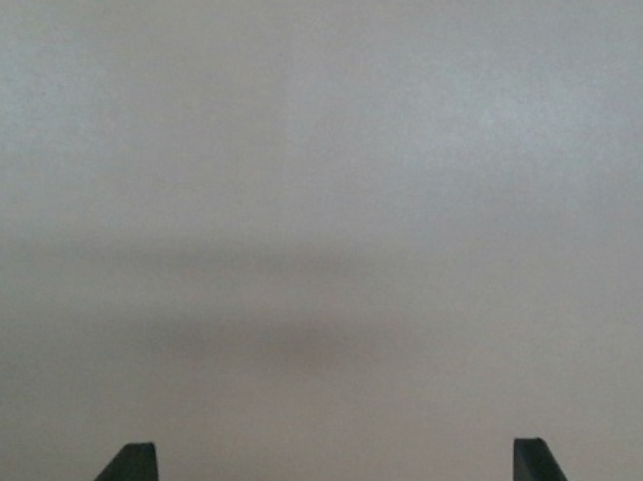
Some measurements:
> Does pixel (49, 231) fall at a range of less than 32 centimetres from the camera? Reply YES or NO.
NO.
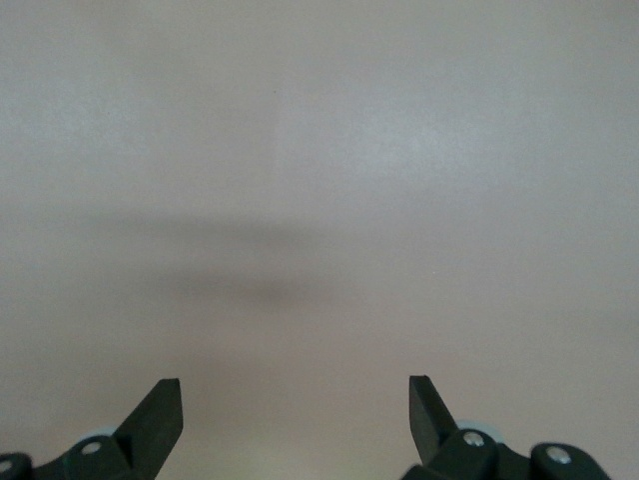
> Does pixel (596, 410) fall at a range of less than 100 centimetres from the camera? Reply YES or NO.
YES.
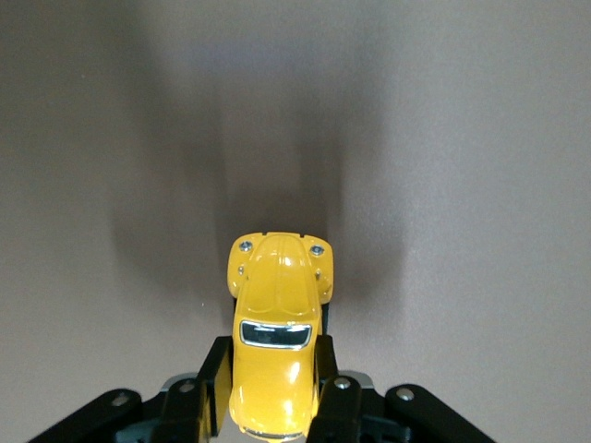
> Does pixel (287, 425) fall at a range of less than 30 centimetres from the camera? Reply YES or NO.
YES.
